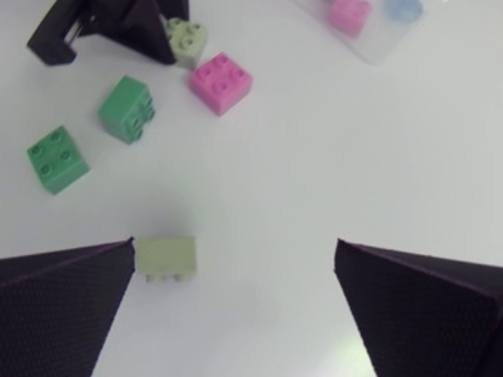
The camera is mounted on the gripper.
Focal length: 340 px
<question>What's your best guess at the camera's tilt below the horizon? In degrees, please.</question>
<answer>Approximately 72°.</answer>
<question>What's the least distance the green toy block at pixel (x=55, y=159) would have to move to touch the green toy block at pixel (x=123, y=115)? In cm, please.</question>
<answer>Approximately 2.3 cm.</answer>
